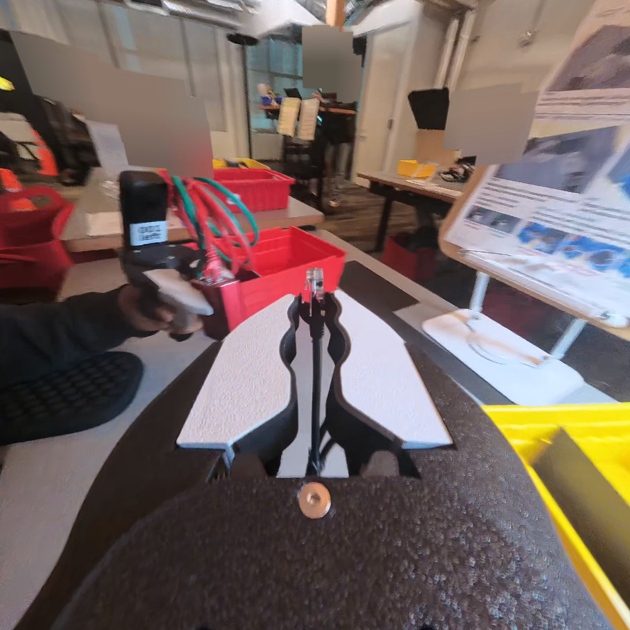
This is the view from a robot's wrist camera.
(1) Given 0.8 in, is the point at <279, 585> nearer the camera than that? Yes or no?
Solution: no
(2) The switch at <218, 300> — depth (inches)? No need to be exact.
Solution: 9
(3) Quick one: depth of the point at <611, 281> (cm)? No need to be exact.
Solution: 31
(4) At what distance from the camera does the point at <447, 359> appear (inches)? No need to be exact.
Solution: 18
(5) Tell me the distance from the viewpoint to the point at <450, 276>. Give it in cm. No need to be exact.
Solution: 231
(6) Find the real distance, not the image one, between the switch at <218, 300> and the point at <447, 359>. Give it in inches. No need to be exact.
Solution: 16
